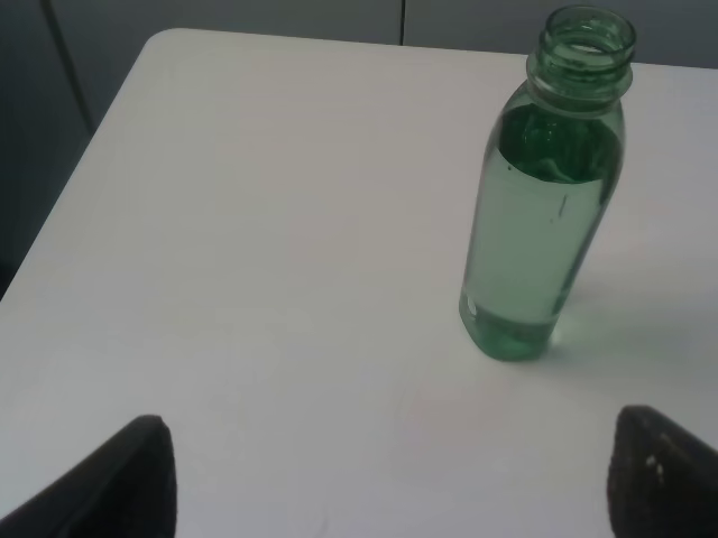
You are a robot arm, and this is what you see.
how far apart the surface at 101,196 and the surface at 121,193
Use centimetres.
Approx. 1.5 centimetres.
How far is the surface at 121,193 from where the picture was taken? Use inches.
Approx. 20.4 inches.
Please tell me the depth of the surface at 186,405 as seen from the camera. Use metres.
Approx. 0.407 metres.
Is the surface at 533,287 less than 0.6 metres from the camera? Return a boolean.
True
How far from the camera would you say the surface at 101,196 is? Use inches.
Approx. 20.3 inches.
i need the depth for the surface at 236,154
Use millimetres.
Approx. 550 millimetres.
